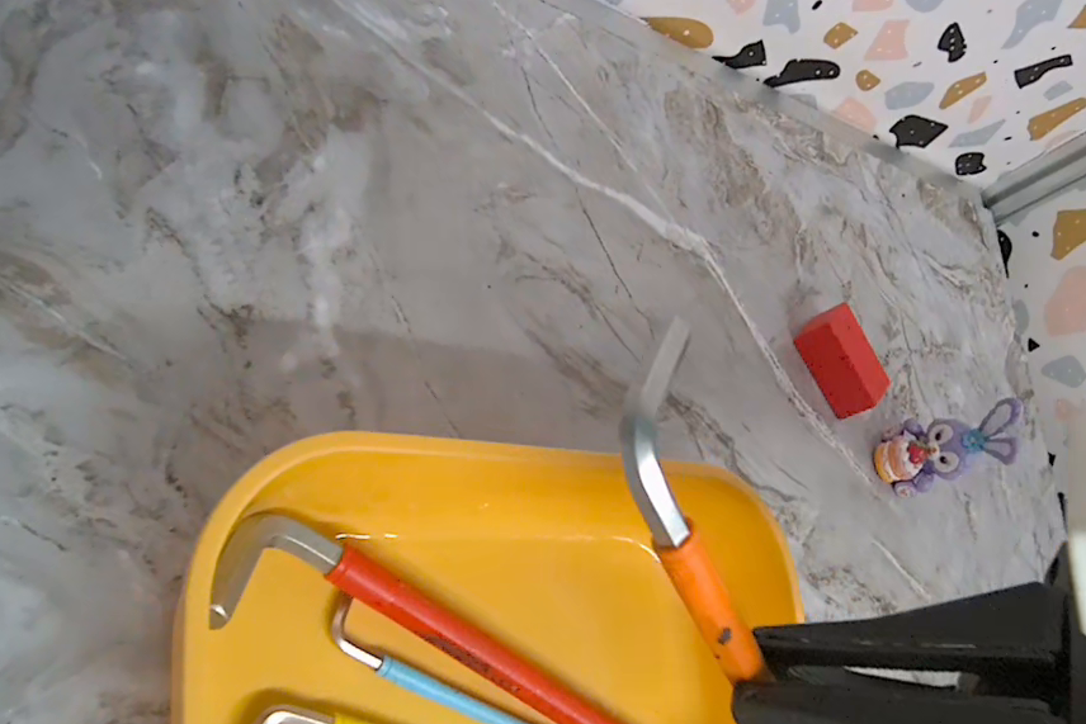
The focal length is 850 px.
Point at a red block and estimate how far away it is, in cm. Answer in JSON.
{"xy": [835, 348], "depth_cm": 50.9}
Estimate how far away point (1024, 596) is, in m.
0.211
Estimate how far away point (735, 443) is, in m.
0.462
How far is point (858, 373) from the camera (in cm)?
50.8
